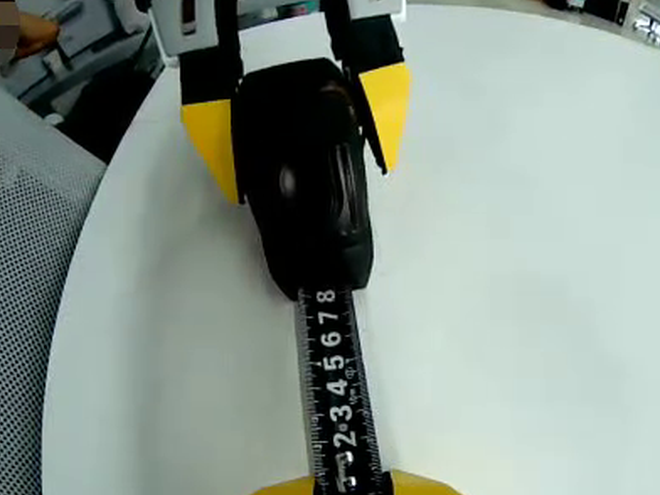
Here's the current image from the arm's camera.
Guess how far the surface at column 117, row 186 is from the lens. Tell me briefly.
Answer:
Somewhere near 24.9cm.
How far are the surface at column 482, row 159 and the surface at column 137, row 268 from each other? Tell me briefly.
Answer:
My estimate is 22.0cm.
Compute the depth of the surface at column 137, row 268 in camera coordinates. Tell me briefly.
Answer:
Around 19.2cm.
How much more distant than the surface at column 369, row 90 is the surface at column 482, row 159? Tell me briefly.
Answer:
7.2cm more distance.
